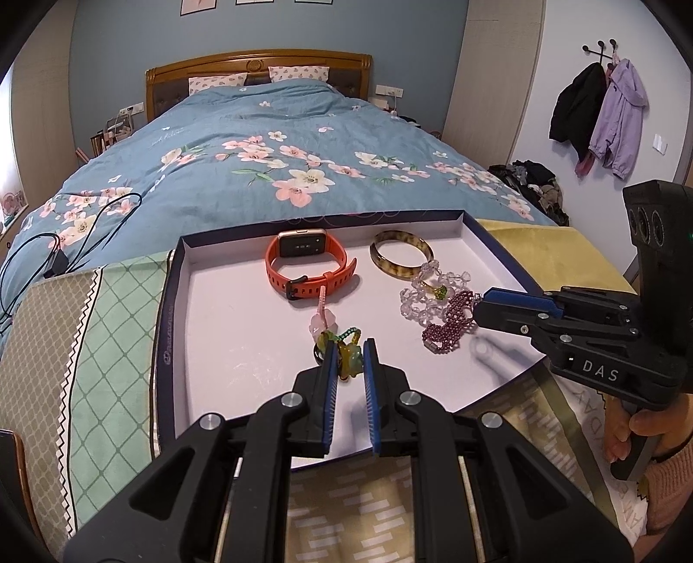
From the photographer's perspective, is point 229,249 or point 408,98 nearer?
point 229,249

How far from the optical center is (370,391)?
0.087 metres

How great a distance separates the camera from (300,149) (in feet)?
2.254

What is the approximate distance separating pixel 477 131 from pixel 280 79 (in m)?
1.630

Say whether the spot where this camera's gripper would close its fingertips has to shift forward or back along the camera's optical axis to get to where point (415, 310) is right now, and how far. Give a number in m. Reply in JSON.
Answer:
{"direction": "forward", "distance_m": 0.070}

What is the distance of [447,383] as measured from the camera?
16.3 centimetres

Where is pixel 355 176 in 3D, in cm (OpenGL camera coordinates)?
(1.5, 23.7, -58.4)

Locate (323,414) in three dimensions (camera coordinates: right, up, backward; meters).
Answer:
(-0.008, -0.042, -0.076)

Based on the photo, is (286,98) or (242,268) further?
(286,98)

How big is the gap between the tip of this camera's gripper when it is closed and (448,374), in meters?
0.084

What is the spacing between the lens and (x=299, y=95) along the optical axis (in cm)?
138.3

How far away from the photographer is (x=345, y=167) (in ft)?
1.998

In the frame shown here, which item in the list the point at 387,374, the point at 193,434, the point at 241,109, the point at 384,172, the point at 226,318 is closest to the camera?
the point at 193,434

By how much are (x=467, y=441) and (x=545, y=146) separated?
2002 mm

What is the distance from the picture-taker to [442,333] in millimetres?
189

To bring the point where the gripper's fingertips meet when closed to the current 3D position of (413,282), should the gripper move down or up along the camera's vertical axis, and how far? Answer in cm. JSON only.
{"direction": "up", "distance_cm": 3.2}

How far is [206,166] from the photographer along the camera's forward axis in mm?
460

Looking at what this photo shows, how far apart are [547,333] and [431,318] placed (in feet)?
0.326

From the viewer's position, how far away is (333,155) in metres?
0.724

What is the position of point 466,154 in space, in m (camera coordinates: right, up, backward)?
(1.051, 1.116, -2.035)

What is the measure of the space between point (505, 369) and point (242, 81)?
2109 millimetres

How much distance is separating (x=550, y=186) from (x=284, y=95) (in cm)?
176.6

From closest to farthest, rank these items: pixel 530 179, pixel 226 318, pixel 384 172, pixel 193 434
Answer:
pixel 193 434
pixel 226 318
pixel 384 172
pixel 530 179

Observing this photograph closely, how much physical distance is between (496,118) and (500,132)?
13.6cm

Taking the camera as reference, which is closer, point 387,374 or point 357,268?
point 387,374

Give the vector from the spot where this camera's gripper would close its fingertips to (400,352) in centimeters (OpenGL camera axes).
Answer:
(3.6, -1.6, -4.7)

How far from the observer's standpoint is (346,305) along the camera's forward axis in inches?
7.96
